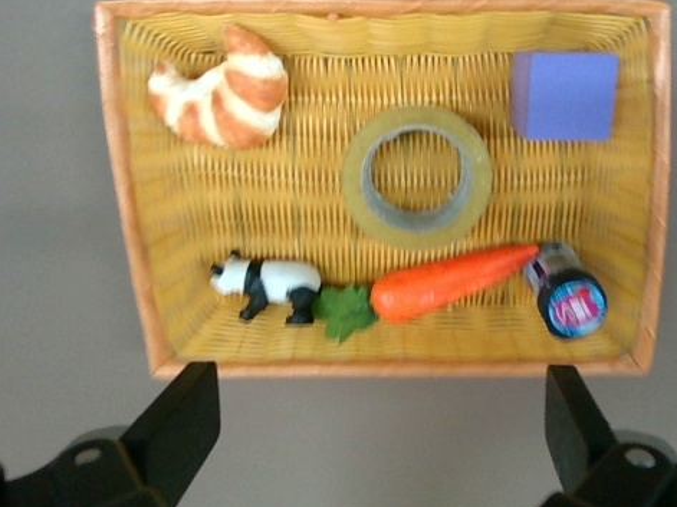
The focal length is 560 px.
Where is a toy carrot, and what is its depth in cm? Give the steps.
Position in the image: (404, 295)
Edge pixels: (371, 305), (538, 250)
Apparent size = √((538 - 371)² + (305 - 250)²) = 176 px
Actual size ≈ 14.4 cm
Depth = focal length · actual size / apparent size = 560 · 14.4 / 176 = 45.8 cm
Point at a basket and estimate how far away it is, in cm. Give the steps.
Position in the image: (362, 58)
Edge pixels: (116, 188), (667, 184)
Apparent size = √((667 - 116)² + (188 - 184)²) = 551 px
Actual size ≈ 39.8 cm
Depth = focal length · actual size / apparent size = 560 · 39.8 / 551 = 40.5 cm
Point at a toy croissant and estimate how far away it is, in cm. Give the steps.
Position in the image: (229, 108)
Edge pixels: (170, 126), (280, 64)
Apparent size = √((280 - 170)² + (126 - 64)²) = 126 px
Actual size ≈ 9.6 cm
Depth = focal length · actual size / apparent size = 560 · 9.6 / 126 = 42.7 cm
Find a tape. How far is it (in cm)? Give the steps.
Position in the image: (381, 220)
Edge pixels: (342, 177), (490, 177)
Apparent size = 490 - 342 = 148 px
Actual size ≈ 11.0 cm
Depth = focal length · actual size / apparent size = 560 · 11.0 / 148 = 41.6 cm
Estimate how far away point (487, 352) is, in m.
0.448
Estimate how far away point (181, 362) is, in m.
0.433
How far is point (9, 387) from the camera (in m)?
0.505
